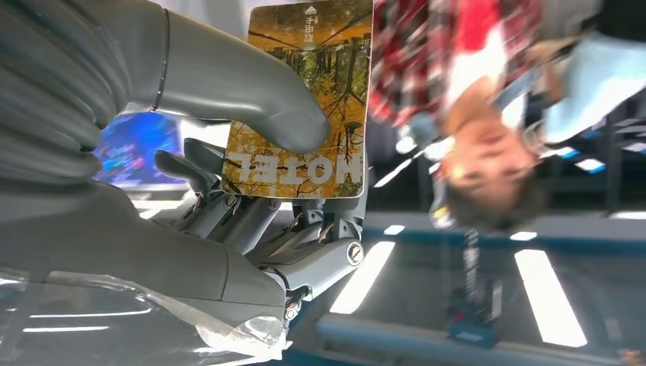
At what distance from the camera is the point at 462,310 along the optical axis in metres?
1.999

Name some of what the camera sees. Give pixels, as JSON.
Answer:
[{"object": "room key", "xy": [339, 84]}]
